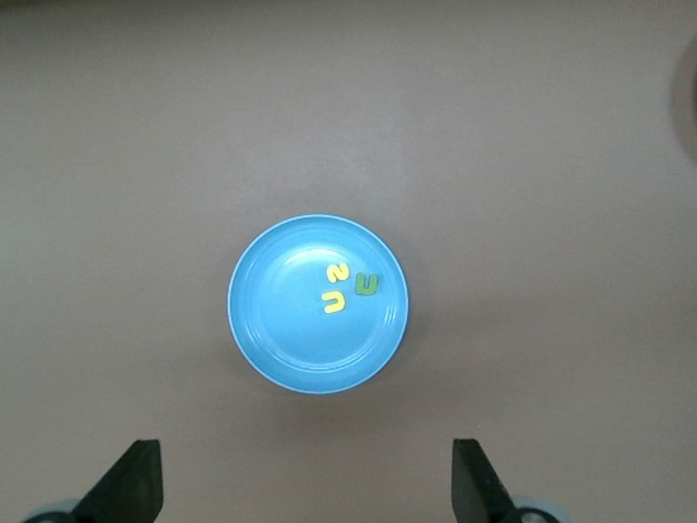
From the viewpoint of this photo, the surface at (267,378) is 544mm away.
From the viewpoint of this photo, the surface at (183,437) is 569mm away.
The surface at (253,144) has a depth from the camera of 554mm.
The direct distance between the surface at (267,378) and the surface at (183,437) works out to 130mm.
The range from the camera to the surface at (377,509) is 575mm.
